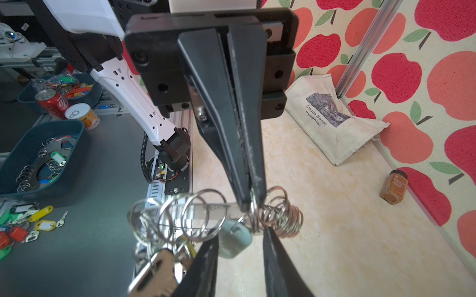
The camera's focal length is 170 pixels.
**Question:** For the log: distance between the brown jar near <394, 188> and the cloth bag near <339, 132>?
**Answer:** about 0.219m

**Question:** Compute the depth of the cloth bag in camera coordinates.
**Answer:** about 0.591m

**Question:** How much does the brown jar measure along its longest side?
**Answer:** about 0.111m

